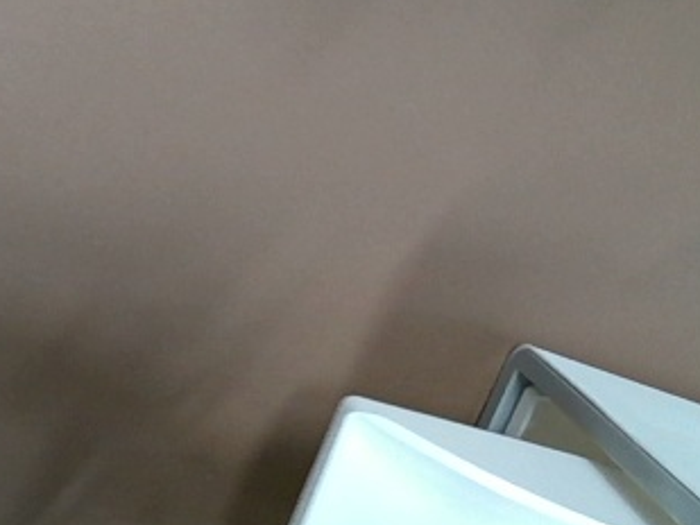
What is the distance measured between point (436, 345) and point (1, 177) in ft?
0.688

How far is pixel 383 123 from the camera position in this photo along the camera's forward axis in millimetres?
380

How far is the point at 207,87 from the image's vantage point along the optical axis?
0.358 m

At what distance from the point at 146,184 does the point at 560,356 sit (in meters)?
0.205

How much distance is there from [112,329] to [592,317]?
0.224m

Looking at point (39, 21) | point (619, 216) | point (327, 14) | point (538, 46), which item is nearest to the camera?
point (39, 21)

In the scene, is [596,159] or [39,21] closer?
[39,21]

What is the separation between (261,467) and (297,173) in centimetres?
14.3

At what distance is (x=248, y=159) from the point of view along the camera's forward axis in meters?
0.371

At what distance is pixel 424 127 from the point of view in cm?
38.5

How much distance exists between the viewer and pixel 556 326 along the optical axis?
0.429 metres

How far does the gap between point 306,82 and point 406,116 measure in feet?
0.151

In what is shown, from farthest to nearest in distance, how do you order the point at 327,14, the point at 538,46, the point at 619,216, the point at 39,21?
the point at 619,216
the point at 538,46
the point at 327,14
the point at 39,21

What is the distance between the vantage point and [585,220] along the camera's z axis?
0.416 metres

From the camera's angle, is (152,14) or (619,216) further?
(619,216)

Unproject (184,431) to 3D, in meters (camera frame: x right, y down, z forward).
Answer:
(-0.077, 0.079, 0.403)

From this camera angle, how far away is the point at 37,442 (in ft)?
1.274

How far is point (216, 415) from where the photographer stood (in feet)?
1.326

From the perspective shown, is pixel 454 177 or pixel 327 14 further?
pixel 454 177

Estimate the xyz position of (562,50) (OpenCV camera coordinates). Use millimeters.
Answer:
(90, -91, 388)

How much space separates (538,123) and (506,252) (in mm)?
59

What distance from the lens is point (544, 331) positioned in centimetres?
42.9

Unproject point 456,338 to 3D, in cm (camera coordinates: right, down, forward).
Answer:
(4.8, 3.5, 42.0)
